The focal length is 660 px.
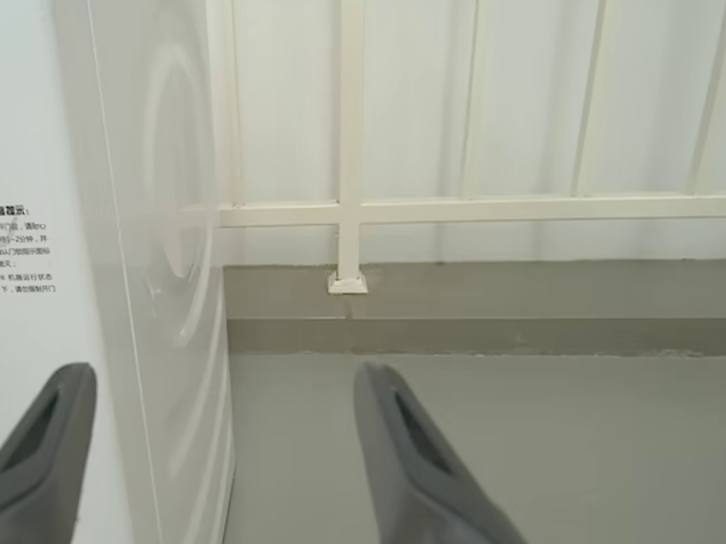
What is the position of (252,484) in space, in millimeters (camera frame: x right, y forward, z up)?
(-149, 875, -293)

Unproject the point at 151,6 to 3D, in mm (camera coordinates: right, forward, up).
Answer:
(-144, 442, 183)

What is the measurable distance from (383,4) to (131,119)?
1.034 metres

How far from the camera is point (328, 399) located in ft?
3.601

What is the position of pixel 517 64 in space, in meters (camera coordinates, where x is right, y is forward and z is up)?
(0.274, 1.366, 0.386)

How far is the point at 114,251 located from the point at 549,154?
1200 millimetres

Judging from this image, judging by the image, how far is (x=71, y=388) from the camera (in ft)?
0.300

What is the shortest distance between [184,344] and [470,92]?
0.923 metres

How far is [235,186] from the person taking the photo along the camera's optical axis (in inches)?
52.53

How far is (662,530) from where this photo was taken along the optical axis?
2.839 ft

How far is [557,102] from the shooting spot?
4.563 ft

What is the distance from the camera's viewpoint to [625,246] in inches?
59.89

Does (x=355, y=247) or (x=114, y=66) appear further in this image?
(x=355, y=247)

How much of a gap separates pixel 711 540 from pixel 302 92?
3.249 feet

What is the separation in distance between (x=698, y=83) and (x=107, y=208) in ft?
4.288

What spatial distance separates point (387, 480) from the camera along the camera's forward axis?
0.301ft

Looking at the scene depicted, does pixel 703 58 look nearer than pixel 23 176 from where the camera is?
No

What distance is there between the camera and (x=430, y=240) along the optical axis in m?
1.487

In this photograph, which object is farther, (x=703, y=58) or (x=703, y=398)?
(x=703, y=58)

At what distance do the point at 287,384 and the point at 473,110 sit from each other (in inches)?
24.29

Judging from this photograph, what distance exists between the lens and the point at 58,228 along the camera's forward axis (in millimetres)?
301

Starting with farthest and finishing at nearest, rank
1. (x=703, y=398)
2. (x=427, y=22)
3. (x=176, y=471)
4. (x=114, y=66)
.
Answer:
(x=427, y=22)
(x=703, y=398)
(x=176, y=471)
(x=114, y=66)

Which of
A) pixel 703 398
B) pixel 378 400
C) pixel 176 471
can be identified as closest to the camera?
pixel 378 400
